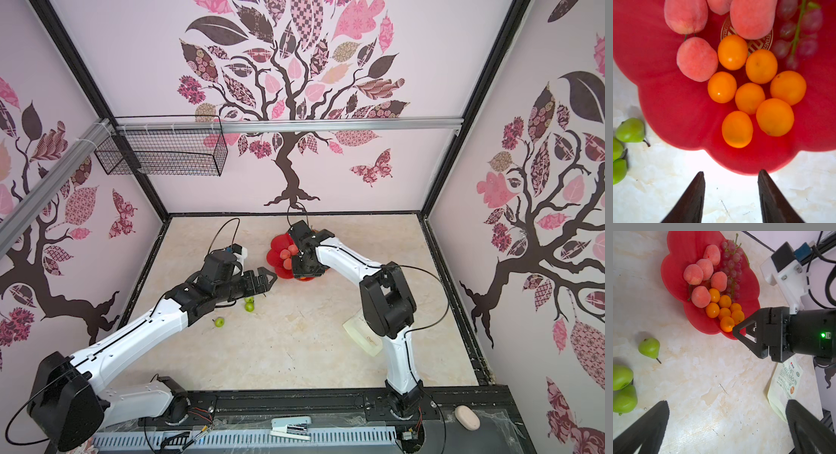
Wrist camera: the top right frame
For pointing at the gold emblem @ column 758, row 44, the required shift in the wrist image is up.
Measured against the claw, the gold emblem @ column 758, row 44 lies right.
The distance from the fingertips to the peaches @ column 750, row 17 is five inches.
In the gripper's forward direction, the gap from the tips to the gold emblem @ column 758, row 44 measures four inches.
